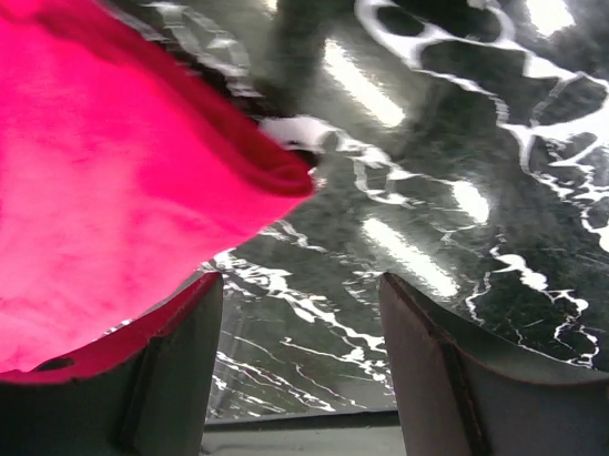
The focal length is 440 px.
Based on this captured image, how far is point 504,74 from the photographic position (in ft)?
0.358

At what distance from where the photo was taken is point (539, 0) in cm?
9.4

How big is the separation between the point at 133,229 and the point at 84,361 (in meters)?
0.113

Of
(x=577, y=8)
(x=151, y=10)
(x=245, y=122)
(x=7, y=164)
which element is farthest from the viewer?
(x=7, y=164)

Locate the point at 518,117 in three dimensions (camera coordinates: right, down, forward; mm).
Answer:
(58, -30, 118)

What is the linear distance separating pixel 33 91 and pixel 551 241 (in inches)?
7.04

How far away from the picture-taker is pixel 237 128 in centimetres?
13.4

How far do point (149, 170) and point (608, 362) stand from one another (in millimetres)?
233

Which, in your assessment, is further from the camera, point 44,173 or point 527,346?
point 527,346

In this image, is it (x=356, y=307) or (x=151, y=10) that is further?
(x=356, y=307)

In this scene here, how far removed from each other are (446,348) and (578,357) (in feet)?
0.584

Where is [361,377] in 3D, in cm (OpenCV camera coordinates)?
(3.9, 10.3, 29.9)

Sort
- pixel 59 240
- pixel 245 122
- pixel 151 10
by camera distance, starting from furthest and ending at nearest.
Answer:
1. pixel 59 240
2. pixel 245 122
3. pixel 151 10

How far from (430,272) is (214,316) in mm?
94

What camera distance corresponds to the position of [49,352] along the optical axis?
354mm

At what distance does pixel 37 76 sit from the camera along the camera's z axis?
0.127m

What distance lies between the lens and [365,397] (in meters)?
0.330

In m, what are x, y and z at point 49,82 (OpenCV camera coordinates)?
(-0.075, -0.043, 0.127)

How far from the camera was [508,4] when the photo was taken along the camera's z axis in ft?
0.315

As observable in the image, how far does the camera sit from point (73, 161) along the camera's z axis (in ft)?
0.499

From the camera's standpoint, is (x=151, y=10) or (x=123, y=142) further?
(x=123, y=142)

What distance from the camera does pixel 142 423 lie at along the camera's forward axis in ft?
0.252

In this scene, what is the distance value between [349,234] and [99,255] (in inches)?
4.82
